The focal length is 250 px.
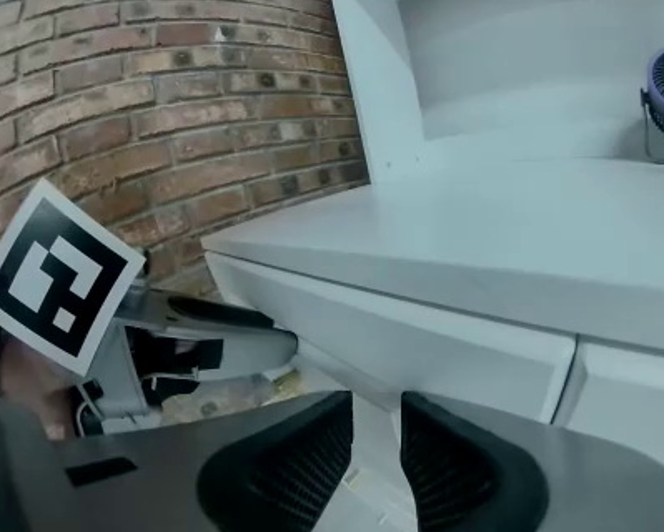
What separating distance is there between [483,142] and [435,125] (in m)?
0.17

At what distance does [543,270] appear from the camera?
0.06m

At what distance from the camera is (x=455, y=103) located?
55.9 centimetres

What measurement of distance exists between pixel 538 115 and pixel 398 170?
0.37m

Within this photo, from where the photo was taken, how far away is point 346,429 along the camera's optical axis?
0.10m

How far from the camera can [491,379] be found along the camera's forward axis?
71 millimetres

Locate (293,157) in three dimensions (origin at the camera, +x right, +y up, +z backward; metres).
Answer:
(-0.091, 0.246, -0.553)

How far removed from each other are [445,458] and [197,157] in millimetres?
533

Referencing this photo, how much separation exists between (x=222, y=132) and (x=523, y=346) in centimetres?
55.4

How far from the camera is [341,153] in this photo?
63.7 centimetres

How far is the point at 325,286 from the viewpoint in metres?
0.12

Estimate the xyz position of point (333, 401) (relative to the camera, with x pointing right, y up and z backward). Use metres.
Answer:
(-0.001, -0.055, -0.096)

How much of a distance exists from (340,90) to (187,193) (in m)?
0.47

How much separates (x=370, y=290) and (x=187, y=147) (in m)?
0.47

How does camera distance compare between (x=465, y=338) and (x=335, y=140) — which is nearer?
(x=465, y=338)

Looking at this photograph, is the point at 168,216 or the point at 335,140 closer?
the point at 168,216

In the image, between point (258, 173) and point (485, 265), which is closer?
point (485, 265)

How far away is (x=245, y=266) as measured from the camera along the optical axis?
0.19 metres

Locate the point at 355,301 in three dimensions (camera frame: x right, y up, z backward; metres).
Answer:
(0.010, -0.016, -0.111)

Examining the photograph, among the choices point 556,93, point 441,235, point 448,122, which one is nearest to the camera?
point 441,235

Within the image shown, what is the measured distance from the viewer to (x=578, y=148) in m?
0.34

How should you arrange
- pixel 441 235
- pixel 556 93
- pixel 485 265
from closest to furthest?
pixel 485 265, pixel 441 235, pixel 556 93

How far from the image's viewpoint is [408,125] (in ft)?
1.89
